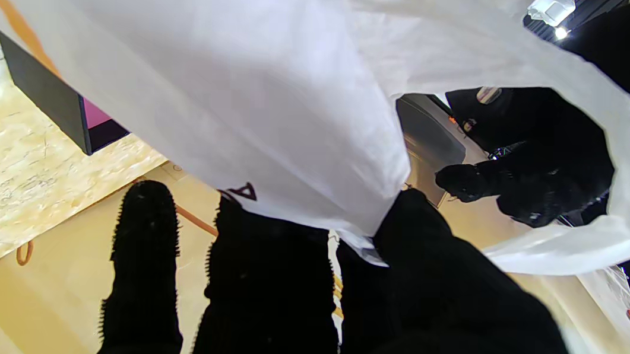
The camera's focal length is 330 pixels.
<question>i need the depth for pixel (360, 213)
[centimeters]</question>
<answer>9.5</answer>
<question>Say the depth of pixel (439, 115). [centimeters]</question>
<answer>94.7</answer>
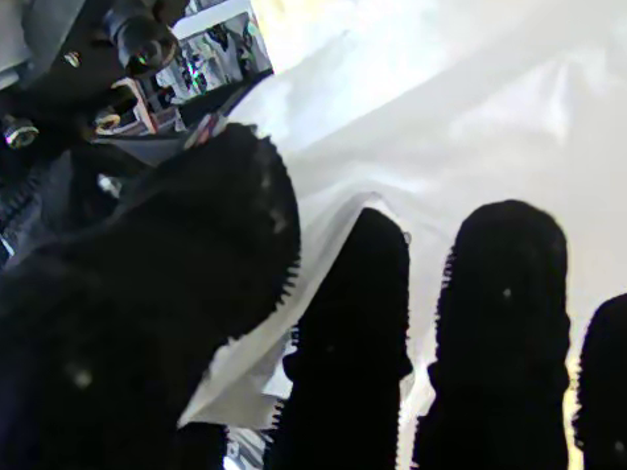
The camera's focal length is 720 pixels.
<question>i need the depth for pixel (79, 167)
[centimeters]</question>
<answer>21.1</answer>
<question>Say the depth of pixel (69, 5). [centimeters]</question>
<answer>20.8</answer>
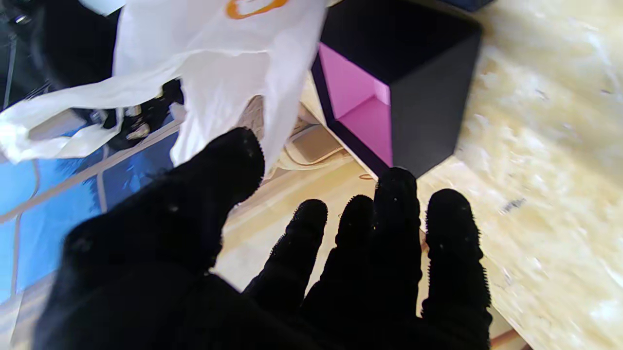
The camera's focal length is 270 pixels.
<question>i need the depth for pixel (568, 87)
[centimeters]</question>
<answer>14.4</answer>
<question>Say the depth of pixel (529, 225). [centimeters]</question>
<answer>23.1</answer>
